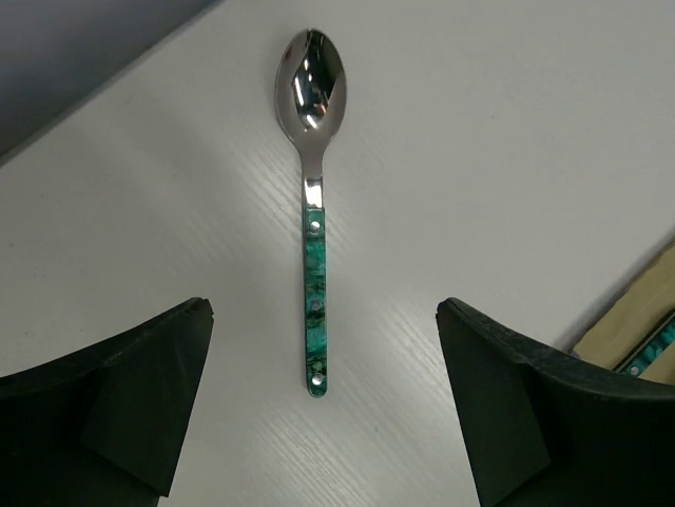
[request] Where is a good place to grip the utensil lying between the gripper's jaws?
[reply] By the middle of its handle.
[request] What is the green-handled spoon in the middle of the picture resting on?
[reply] It is lying on a pale, light-coloured surface.
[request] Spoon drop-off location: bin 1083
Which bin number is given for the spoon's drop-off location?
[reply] The spoon's drop-off location is bin 1083.
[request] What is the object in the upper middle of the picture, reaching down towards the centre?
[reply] It is a metal spoon with a green marbled handle.
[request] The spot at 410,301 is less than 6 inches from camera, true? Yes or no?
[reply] no
